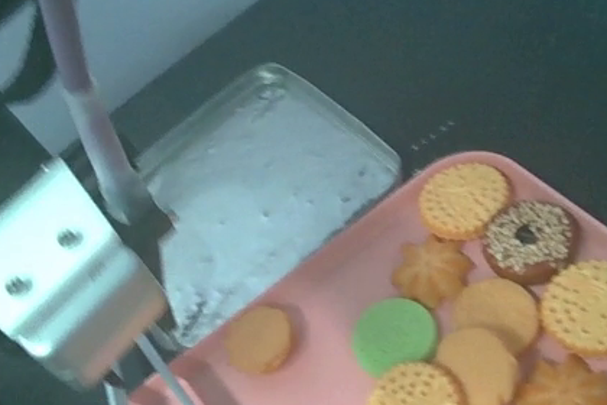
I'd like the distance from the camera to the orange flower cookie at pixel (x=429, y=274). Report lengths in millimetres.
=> 314 millimetres
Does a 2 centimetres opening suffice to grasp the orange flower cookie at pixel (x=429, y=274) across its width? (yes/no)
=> no
